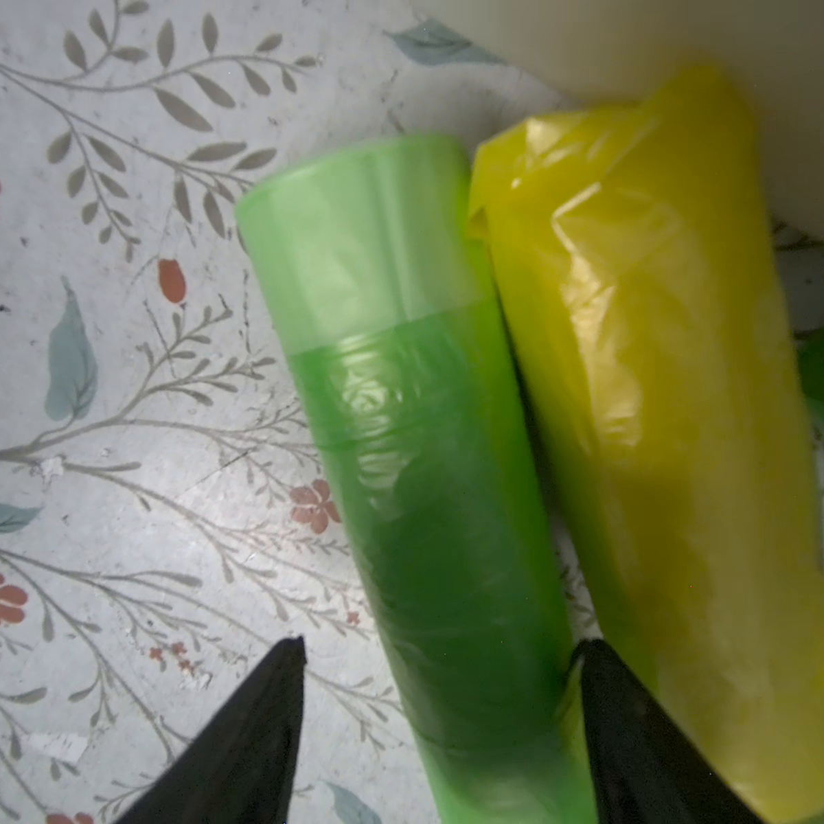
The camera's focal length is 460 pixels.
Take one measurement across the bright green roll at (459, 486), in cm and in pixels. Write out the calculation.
Actual size ≈ 3.7 cm
Opposite edges: (341, 513), (534, 470)
Apparent size = √((534 - 341)² + (513 - 470)²) = 198 px
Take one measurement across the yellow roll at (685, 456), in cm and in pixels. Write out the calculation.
Actual size ≈ 4.5 cm
Opposite edges: (554, 481), (809, 433)
Apparent size = √((809 - 554)² + (481 - 433)²) = 259 px
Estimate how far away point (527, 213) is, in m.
0.069
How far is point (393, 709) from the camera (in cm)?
13.6
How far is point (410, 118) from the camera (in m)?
0.107
